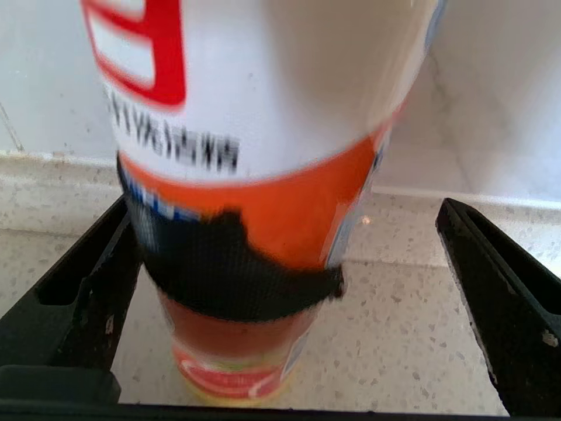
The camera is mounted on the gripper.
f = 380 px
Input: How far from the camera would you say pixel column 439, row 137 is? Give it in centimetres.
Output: Estimated at 17.8 cm.
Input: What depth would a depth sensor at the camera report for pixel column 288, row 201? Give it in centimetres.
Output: Depth: 6.7 cm.
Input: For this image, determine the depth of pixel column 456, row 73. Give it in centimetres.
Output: 15.5 cm, roughly.
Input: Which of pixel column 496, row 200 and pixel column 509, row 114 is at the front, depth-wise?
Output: Closer: pixel column 509, row 114
